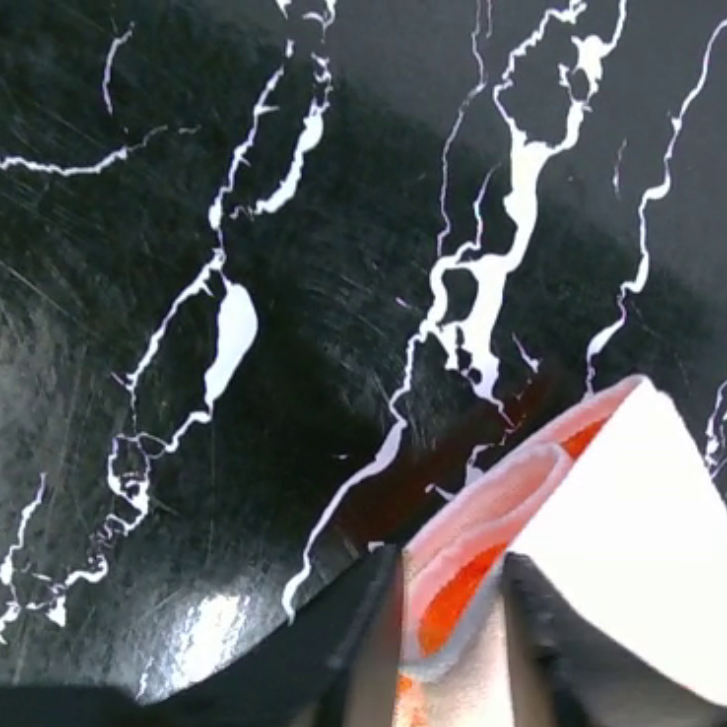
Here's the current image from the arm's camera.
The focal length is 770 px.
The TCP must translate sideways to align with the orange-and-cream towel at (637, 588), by 0.040 meters right.
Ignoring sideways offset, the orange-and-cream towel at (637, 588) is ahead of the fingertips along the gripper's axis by 0.009 meters.
